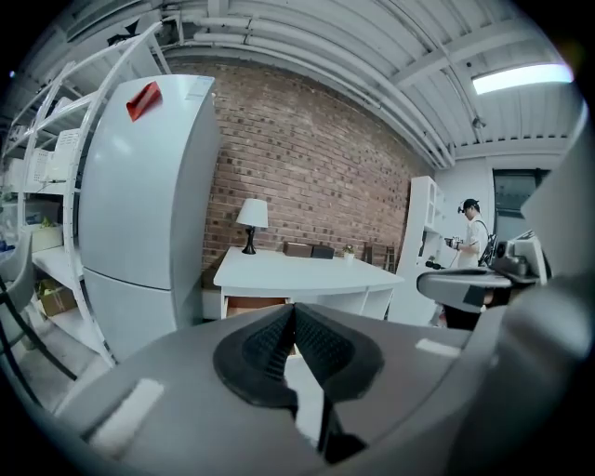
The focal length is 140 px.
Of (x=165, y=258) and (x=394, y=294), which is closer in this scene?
(x=165, y=258)

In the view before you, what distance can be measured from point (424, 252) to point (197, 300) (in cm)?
301.7

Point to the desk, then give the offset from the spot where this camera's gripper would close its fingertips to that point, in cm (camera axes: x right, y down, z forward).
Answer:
[298,272], offset (0.7, 15.2, 64.4)

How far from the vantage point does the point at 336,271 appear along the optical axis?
34.71 inches

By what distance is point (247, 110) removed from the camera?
902 millimetres

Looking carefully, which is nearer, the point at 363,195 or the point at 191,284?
the point at 191,284

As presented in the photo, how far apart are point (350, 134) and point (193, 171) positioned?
150.4cm

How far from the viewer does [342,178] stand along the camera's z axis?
1279 mm

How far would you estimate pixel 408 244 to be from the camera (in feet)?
5.371

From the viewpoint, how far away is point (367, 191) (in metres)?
1.408

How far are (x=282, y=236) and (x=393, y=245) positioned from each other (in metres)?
1.560

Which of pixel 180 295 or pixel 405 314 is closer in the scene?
pixel 180 295

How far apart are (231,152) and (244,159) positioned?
0.366 feet

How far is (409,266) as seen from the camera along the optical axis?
1.585 meters

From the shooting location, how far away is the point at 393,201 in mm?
1590

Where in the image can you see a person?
(472, 229)

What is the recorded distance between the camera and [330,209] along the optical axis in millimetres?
1273

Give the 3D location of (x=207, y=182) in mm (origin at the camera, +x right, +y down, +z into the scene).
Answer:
(-553, -332, 765)

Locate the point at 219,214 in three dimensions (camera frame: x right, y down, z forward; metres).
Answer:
(-0.566, -0.158, 0.961)
